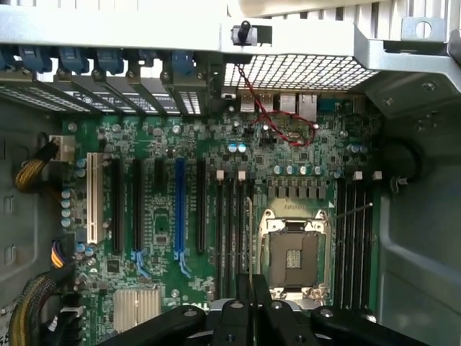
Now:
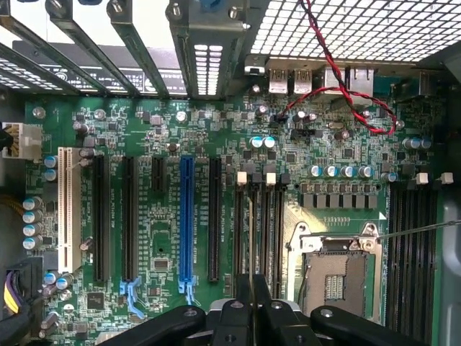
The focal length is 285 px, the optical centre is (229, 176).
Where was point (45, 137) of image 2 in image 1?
[77, 145]
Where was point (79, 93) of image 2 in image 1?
[101, 112]
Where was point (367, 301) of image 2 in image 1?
[319, 270]
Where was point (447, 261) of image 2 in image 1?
[382, 239]
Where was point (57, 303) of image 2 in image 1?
[85, 267]
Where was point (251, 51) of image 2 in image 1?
[224, 84]
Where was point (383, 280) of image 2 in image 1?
[332, 254]
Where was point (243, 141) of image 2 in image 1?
[222, 147]
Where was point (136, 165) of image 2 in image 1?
[143, 165]
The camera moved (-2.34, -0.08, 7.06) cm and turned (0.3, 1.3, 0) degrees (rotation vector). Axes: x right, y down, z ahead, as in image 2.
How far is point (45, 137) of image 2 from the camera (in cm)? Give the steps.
Match in image 1: (77, 145)
Lens distortion: small
With the camera's turn undone = (77, 145) rotated by (-0.3, -1.3, 0) degrees = (69, 146)
Shift in x = 69 − 45 = 24 px
Pixels from centre = 69 − 229 = -160 px
Depth = (focal length × move right − pixels from centre × move ahead) / shift = (285 × (-2.34) − (-160) × 7.06) / 24 = (-666.9 − (-1129.6)) / 24 = 462.7 / 24 = 19.3 cm
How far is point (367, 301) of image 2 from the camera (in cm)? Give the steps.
Match in image 1: (319, 270)
Lens distortion: small
With the camera's turn undone = (319, 270) rotated by (-0.3, -1.3, 0) degrees = (312, 271)
Shift in x = 312 − 367 = -55 px
Pixels from centre = 312 − 229 = 83 px
Depth = (focal length × move right − pixels from centre × move ahead) / shift = (285 × (-2.34) − 83 × 7.06) / (-55) = (-666.9 − 585.98) / (-55) = -1252.88 / (-55) = 22.8 cm
